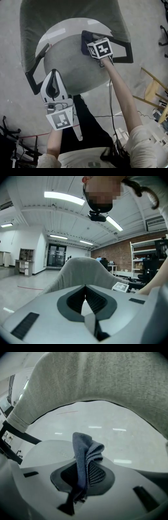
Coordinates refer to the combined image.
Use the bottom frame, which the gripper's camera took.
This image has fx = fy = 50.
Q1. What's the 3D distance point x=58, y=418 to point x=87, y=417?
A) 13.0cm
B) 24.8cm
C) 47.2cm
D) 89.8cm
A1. D)

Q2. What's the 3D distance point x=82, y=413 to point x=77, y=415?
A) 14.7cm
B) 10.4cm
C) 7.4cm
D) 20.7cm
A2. A)

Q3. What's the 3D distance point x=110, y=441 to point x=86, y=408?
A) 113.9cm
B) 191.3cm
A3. A)

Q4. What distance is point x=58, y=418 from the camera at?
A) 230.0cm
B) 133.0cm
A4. B)

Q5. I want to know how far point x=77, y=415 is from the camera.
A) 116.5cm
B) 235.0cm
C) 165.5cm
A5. A)

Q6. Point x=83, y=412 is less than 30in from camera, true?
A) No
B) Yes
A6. A)

